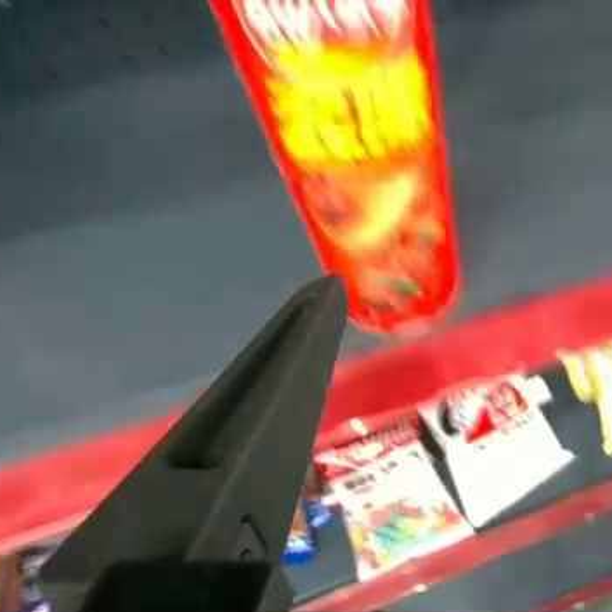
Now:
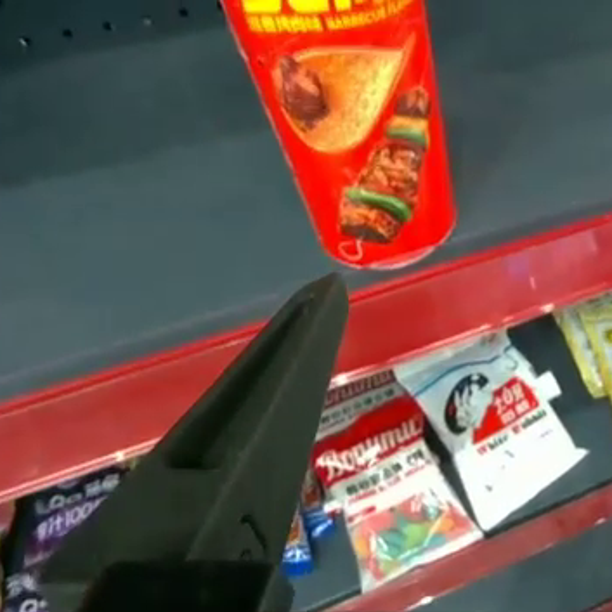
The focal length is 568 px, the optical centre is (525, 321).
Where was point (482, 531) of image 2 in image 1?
[473, 527]
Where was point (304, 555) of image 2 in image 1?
[305, 545]
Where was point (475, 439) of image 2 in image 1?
[468, 440]
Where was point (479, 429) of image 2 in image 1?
[471, 430]
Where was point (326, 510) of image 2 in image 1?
[325, 503]
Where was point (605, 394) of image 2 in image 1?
[592, 400]
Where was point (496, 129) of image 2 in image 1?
[497, 186]
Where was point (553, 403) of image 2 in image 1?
[543, 407]
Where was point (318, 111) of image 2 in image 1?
[342, 220]
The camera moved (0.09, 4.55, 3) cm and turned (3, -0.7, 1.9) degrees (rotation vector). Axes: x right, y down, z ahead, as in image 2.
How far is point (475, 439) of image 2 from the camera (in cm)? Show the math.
Match in image 1: (468, 440)
Lens distortion: small
With the camera's turn undone = (468, 440) rotated by (-3, 0.7, -1.9) degrees = (479, 473)
Disparity in y = 473 - 439 = 34 px
Pixels from centre = 473 - 321 = 152 px
Depth = (focal length * move down - pixels from centre * move ahead) / disparity = (568 * 4.55 - 152 * 3) / 34 = (2584.4 - 456) / 34 = 2128.4 / 34 = 62.6 cm
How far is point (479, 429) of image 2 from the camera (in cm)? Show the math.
Match in image 1: (471, 430)
Lens distortion: small
With the camera's turn undone = (471, 430) rotated by (-3, 0.7, -1.9) degrees = (482, 463)
Disparity in y = 463 - 429 = 34 px
Pixels from centre = 463 - 321 = 142 px
Depth = (focal length * move down - pixels from centre * move ahead) / disparity = (568 * 4.55 - 142 * 3) / 34 = (2584.4 - 426) / 34 = 2158.4 / 34 = 63.5 cm
